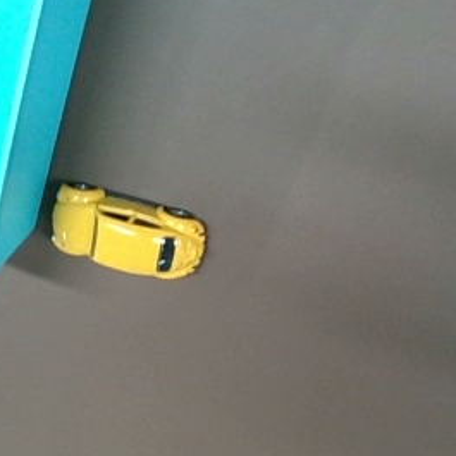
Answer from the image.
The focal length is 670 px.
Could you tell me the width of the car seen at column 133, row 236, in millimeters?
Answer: 51 millimeters
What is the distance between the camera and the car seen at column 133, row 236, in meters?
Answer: 0.437 meters
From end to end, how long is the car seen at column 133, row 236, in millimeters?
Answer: 107 millimeters
